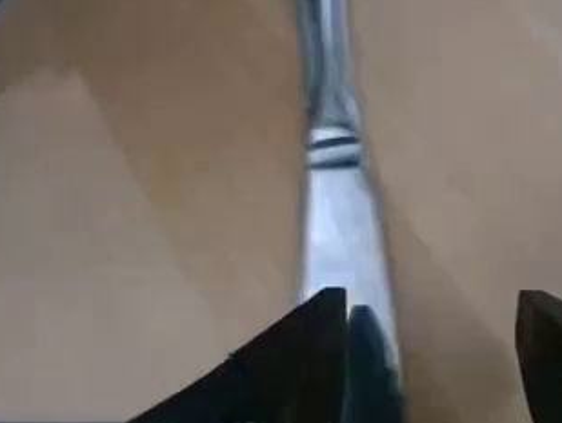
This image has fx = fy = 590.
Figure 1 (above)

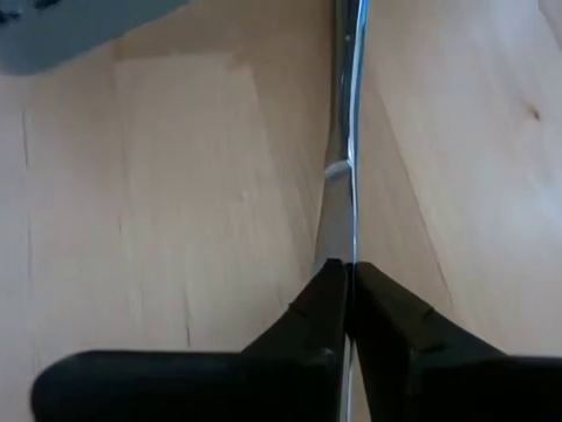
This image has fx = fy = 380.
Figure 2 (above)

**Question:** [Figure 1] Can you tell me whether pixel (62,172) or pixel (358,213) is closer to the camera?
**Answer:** Pixel (358,213)

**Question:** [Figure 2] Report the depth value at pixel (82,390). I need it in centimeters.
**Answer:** 3.6 cm

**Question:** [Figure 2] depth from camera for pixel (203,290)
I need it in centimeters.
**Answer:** 11.2 cm

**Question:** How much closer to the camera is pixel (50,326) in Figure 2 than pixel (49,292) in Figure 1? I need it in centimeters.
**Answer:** 4.6 cm

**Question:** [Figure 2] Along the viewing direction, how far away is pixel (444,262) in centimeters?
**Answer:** 12.0 cm

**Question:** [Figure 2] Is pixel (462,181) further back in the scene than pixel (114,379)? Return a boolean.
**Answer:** True

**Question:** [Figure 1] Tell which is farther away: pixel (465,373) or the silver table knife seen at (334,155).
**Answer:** The silver table knife seen at (334,155)

